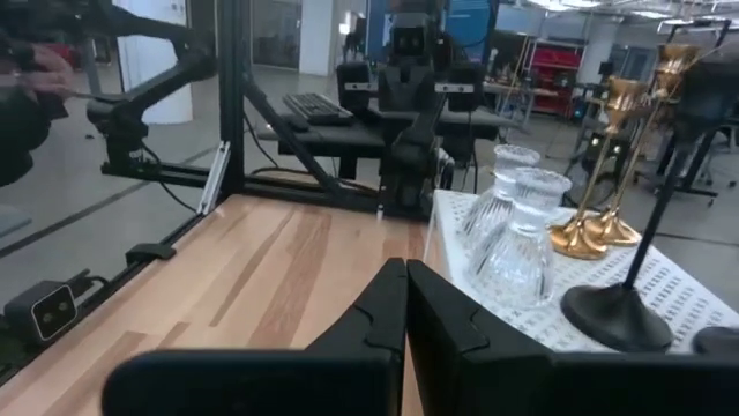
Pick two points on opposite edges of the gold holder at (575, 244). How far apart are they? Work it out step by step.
Physical size ≈ 16.2 cm
Edge pixels: (573, 257), (618, 79)
Apparent size = √((618 - 573)² + (257 - 79)²) = 184 px
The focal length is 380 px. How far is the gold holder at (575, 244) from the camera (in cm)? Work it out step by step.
Depth = focal length × physical size / apparent size = 380 × 16.2 / 184 = 33.5 cm
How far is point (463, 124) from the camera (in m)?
1.128
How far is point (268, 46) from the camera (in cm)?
432.0
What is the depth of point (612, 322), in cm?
24.5
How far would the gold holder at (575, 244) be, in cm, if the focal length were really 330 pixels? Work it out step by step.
Depth = focal length × physical size / apparent size = 330 × 16.2 / 184 = 29.1 cm
